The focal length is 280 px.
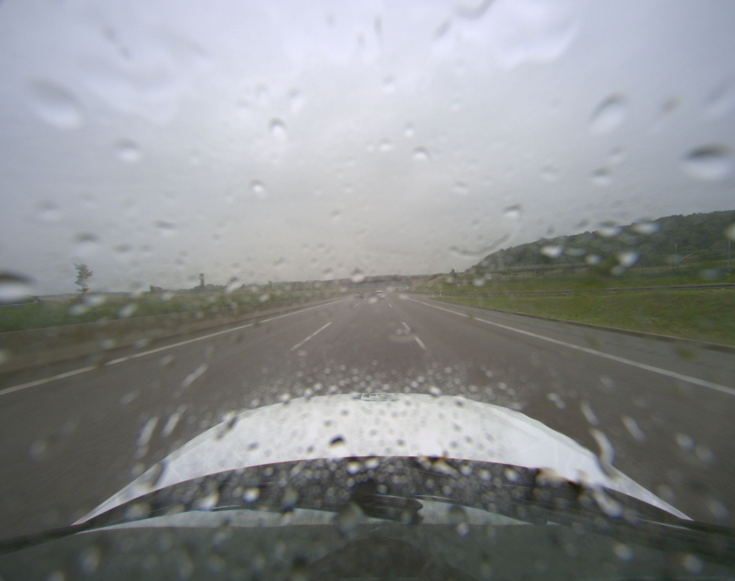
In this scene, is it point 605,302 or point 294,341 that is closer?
point 294,341

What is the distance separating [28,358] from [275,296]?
16562 millimetres

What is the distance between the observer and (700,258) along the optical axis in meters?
22.1

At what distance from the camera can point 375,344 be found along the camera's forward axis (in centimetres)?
773

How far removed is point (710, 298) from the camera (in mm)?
10289

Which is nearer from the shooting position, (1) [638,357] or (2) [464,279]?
(1) [638,357]

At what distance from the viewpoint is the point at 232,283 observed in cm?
5971

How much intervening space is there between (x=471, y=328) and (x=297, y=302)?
57.7 ft

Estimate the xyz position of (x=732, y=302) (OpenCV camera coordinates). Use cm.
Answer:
(1241, 48, 948)

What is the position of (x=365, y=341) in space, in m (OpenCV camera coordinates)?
(-0.20, 1.55, 8.25)

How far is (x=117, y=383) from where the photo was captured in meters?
4.69

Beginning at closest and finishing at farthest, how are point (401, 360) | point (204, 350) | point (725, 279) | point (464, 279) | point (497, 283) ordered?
point (401, 360) < point (204, 350) < point (725, 279) < point (497, 283) < point (464, 279)

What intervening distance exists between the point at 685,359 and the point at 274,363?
8609mm

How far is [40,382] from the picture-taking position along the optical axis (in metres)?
4.83

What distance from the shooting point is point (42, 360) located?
592 centimetres

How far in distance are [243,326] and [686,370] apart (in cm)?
1371

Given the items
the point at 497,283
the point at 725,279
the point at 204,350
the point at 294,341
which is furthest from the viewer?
the point at 497,283

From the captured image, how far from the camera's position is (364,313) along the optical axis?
18.5 metres

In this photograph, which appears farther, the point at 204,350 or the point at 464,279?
the point at 464,279

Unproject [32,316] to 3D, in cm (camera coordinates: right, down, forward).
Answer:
(-773, 62, 625)

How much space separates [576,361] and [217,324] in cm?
1294

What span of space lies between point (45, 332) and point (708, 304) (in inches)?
788

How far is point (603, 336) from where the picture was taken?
8.48m
